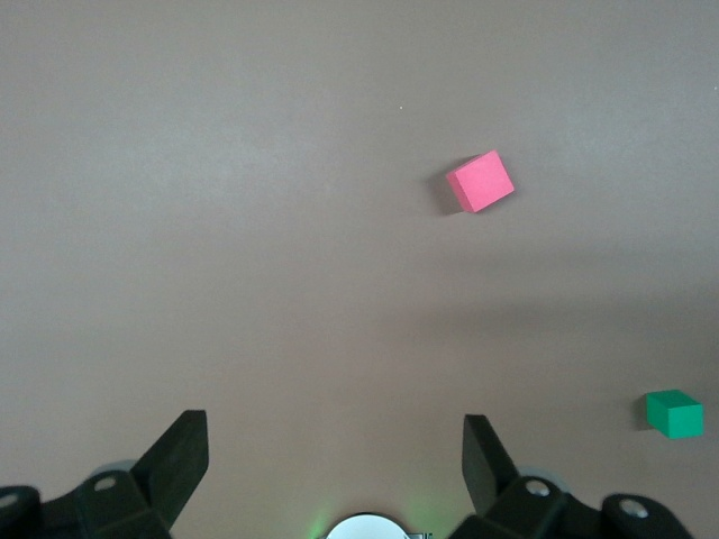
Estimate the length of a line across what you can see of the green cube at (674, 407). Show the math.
True span ≈ 7.2 cm
Edges: (674, 390), (674, 438)
Span in pixels = 438 - 390 = 48 px
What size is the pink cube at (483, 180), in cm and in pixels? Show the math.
True span ≈ 6.9 cm
Edges: (455, 195), (505, 170)
Span in pixels = √((505 - 455)² + (195 - 170)²) = 56 px
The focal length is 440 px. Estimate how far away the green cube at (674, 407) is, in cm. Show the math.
Depth = focal length × true span / span in pixels = 440 × 7.2 / 48 = 66.0 cm
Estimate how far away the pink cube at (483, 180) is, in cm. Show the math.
Depth = focal length × true span / span in pixels = 440 × 6.9 / 56 = 54.2 cm
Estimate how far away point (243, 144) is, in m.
0.609
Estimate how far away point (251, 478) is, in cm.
69.5
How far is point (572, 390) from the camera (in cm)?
66.9
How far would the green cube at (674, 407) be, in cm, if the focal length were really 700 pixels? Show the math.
Depth = focal length × true span / span in pixels = 700 × 7.2 / 48 = 105.0 cm
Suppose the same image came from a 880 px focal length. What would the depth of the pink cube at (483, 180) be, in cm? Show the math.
Depth = focal length × true span / span in pixels = 880 × 6.9 / 56 = 108.4 cm
